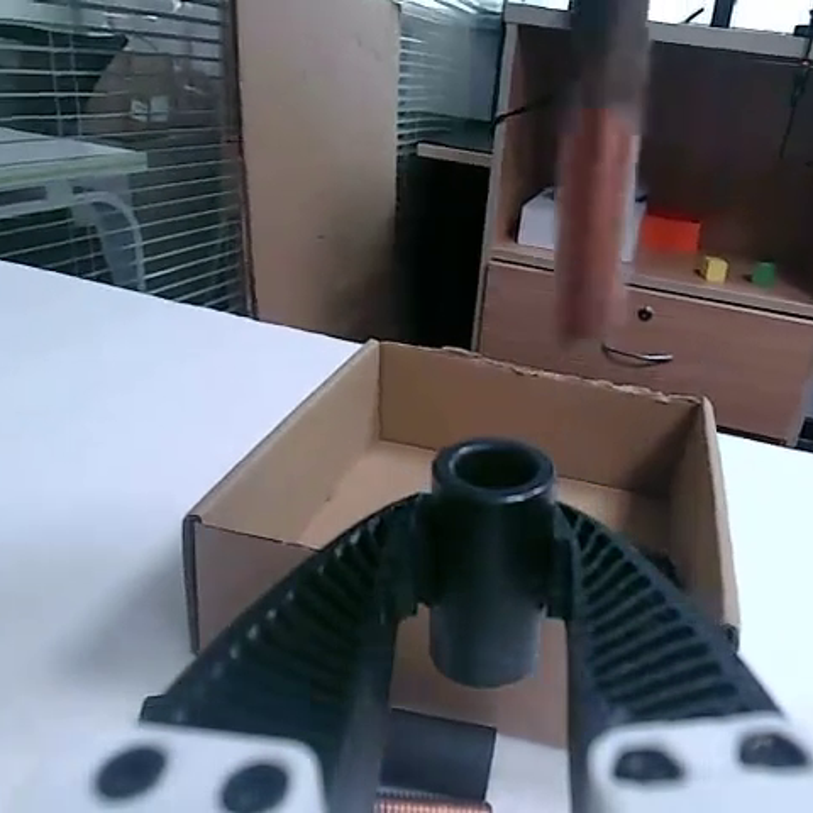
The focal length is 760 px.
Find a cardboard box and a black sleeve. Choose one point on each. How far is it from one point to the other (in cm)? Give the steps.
Cardboard box: pixel (282, 524), depth ≈ 25.9 cm
Black sleeve: pixel (492, 585), depth ≈ 12.3 cm
Offset across the image ≈ 7.2 cm
Depth offset = 25.9 - 12.3 = 13.6 cm
Straight-line distance = √(offset across the image² + depth offset²) = √(7.2² + 13.6²) = 15.4 cm
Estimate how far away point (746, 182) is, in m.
1.182
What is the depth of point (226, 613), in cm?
21.5
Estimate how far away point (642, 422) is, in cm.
31.8
